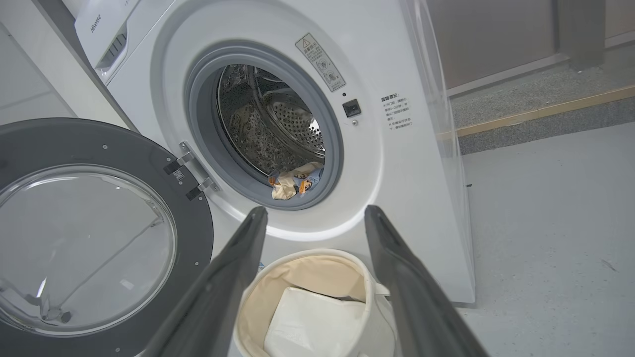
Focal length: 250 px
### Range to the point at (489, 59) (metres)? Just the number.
0.967

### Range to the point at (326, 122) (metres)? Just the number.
0.375

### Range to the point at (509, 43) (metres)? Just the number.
0.921

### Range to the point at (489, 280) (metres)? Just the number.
0.518

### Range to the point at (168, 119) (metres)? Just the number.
0.518

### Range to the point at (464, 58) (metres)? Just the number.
0.993

